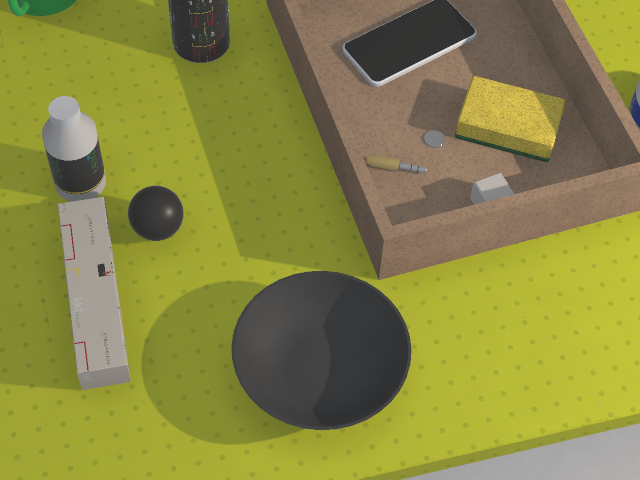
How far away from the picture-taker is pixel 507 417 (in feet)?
3.98

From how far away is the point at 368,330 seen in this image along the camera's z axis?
4.082 ft

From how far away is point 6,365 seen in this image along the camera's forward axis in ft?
4.03

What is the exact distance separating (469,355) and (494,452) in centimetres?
9.9

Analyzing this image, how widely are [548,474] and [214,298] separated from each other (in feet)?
3.57

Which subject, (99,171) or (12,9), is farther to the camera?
(12,9)

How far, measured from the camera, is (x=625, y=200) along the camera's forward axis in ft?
4.33

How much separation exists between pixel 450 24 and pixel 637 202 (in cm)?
31.3

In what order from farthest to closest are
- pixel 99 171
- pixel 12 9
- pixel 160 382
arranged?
1. pixel 12 9
2. pixel 99 171
3. pixel 160 382

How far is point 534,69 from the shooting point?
144.8 centimetres

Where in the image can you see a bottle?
[73,151]

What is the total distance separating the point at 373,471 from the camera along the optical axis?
3.865 ft

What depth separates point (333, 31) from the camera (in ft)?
4.83

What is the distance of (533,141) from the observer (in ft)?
4.44

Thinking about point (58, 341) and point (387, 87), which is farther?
point (387, 87)

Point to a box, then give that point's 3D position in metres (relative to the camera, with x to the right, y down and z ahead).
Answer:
(93, 294), at (-0.221, 0.053, 1.232)

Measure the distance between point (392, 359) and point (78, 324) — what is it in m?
0.30

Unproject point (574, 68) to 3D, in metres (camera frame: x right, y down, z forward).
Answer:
(0.281, -0.190, 1.397)

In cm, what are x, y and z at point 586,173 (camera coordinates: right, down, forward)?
(28.9, -7.2, 136.9)
